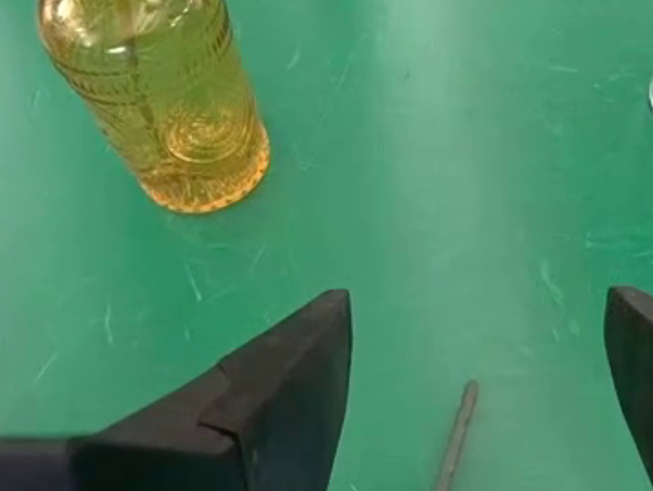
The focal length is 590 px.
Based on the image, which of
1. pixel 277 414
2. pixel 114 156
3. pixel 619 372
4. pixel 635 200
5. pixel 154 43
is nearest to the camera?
pixel 277 414

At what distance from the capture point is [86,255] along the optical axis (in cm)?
28.0

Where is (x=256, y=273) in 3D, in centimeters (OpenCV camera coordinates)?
(-2.9, 1.2, 26.2)

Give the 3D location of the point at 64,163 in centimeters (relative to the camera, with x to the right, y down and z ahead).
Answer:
(-12.6, -4.0, 31.0)

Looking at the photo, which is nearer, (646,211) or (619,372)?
(619,372)

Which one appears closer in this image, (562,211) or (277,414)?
(277,414)

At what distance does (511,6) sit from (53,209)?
26.4cm

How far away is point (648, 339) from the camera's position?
0.269ft

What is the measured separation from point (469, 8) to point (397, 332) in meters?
0.202

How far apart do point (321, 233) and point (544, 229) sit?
9.9cm

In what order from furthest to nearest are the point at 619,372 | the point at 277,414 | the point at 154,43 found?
the point at 154,43 > the point at 619,372 > the point at 277,414

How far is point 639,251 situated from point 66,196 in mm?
264

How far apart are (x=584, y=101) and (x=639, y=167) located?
0.047m

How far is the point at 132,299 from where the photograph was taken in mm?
265

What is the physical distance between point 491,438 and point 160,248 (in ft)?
0.534

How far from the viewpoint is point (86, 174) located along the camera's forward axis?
0.303 m

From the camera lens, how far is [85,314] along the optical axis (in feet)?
0.869

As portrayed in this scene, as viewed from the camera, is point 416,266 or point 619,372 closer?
point 619,372

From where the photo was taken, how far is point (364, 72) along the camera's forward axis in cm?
31.5

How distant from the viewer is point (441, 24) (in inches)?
12.82

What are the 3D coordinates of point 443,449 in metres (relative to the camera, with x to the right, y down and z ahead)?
(0.043, 0.074, 0.214)

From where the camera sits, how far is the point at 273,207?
0.915 ft

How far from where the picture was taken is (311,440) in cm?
8.3
